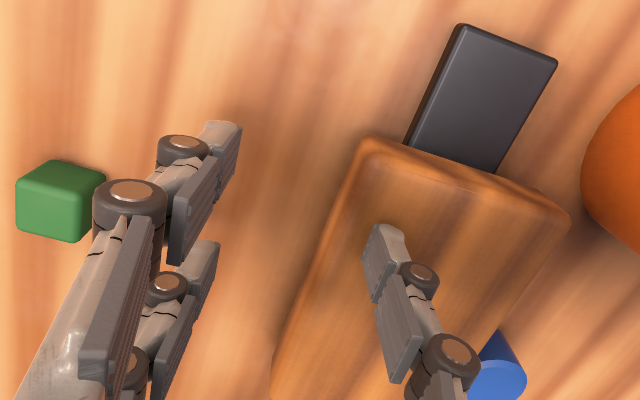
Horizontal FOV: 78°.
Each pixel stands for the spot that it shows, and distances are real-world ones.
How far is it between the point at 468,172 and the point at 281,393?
0.509ft

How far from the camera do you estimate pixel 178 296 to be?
0.138m

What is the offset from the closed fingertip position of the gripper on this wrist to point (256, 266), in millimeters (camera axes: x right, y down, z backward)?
(-30, 21, -86)

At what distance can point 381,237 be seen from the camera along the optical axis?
0.159 metres

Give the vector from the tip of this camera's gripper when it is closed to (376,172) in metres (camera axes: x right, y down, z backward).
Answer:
(0.032, -0.031, -0.007)

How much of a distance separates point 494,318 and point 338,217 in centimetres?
9.6

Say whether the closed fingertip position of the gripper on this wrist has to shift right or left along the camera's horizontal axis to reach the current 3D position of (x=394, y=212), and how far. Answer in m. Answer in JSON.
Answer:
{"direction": "right", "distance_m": 0.041}

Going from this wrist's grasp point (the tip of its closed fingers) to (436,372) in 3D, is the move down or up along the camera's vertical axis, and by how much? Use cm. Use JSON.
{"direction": "down", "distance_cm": 2.7}

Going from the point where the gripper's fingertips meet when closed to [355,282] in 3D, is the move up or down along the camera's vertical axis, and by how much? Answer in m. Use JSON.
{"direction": "down", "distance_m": 0.019}

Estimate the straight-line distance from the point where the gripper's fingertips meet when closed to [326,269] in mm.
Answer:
35

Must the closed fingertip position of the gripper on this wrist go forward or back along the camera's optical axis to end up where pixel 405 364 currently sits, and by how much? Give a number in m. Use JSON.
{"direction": "back", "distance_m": 0.037}

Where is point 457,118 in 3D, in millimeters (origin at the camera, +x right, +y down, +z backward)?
(65, -39, -187)

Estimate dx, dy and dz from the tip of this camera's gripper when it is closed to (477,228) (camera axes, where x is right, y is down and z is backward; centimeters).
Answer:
(7.8, -0.7, -2.0)

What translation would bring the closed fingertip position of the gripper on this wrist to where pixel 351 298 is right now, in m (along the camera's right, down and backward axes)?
(0.024, 0.028, -0.036)

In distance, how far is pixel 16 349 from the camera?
267 millimetres

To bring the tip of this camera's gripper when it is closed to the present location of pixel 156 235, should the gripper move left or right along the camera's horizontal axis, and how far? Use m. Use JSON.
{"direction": "left", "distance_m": 0.028}

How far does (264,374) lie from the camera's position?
282mm

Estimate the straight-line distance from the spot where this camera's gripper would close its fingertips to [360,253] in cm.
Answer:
3.7

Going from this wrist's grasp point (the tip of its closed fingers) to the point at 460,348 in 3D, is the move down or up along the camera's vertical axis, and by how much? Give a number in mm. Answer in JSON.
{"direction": "down", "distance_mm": 22}

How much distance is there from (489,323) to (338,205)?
98 millimetres
